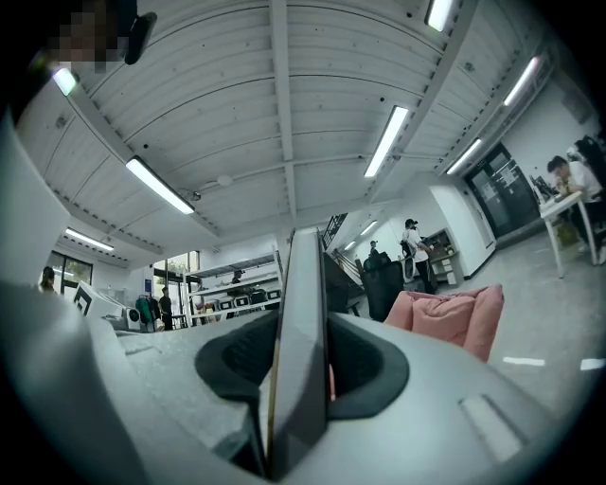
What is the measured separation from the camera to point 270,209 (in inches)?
124.57

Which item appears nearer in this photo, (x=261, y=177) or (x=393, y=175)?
(x=261, y=177)

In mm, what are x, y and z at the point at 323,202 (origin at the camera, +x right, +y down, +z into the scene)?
(478, -1048, 3536)

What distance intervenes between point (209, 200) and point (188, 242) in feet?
5.718

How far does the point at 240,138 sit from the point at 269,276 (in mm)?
2252

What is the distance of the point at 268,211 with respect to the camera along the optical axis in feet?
10.586

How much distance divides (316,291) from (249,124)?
205.7cm

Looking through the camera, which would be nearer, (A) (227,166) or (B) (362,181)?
(A) (227,166)

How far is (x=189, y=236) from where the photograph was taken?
9.917 ft

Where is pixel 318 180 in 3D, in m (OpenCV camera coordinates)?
(0.282, -1.265, 2.725)

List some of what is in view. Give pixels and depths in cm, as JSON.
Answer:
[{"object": "book", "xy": [301, 314], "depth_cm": 9.3}]

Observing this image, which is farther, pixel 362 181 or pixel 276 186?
pixel 362 181

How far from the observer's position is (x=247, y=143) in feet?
5.249

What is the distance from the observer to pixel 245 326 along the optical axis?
0.073 m

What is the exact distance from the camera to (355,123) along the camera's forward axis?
1.659 m

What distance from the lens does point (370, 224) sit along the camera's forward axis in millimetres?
5132

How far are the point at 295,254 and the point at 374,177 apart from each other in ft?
12.147

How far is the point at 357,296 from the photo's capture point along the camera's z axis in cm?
518.5
